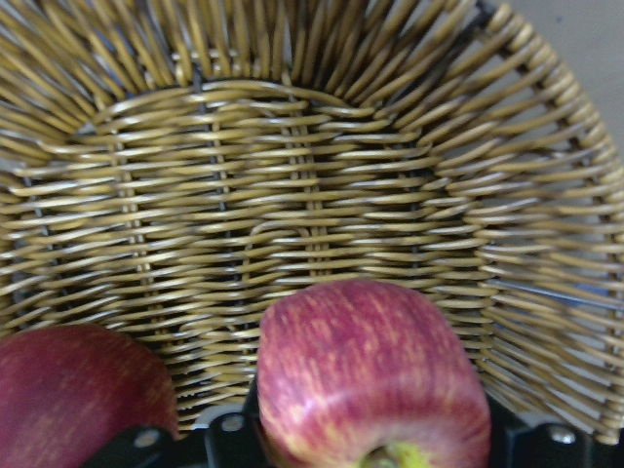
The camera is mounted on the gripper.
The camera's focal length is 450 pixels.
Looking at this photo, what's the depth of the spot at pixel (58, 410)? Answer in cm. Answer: 12.9 centimeters
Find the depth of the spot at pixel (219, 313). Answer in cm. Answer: 19.9 centimeters
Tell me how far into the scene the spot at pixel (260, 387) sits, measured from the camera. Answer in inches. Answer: 4.5 inches
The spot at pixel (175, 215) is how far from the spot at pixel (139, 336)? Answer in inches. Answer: 2.3 inches
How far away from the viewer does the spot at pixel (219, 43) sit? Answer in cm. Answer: 16.1 centimeters
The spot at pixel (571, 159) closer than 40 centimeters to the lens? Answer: yes
